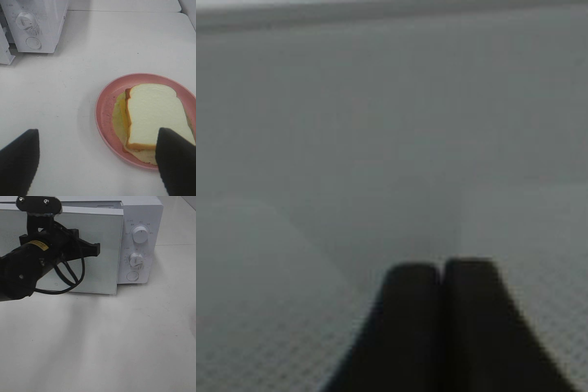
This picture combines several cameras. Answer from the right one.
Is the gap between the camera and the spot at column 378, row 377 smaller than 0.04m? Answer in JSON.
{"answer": false}
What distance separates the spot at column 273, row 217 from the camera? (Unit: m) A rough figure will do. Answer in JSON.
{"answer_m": 0.12}
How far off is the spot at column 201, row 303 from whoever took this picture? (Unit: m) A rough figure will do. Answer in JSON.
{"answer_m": 0.12}
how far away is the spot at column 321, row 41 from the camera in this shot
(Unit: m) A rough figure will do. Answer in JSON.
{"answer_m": 0.11}
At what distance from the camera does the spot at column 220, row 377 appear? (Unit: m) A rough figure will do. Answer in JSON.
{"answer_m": 0.13}
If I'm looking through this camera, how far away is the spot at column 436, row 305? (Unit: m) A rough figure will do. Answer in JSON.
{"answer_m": 0.11}
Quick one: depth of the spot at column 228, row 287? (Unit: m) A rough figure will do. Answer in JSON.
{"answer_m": 0.12}
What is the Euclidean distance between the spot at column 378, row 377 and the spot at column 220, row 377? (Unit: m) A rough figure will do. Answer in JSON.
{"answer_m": 0.04}
